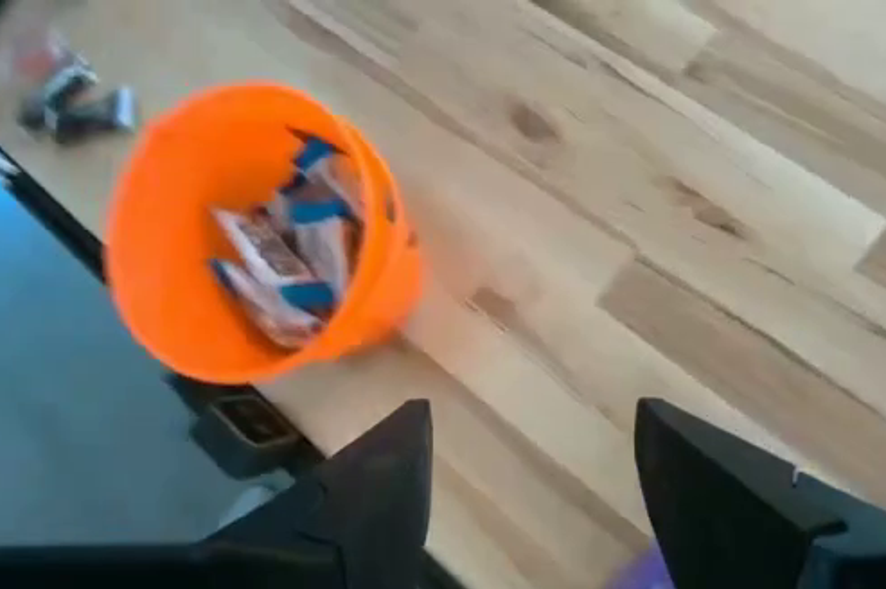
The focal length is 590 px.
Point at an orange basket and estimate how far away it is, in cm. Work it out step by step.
Pixel: (214, 151)
Edges: (110, 285), (393, 180)
Span in the image = √((393 − 110)² + (285 − 180)²) = 302 px
True span ≈ 15.1 cm
Depth = focal length × true span / span in the image = 590 × 15.1 / 302 = 29.5 cm
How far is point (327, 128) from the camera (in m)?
0.302
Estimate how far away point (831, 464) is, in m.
0.314
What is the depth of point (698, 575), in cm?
8.2
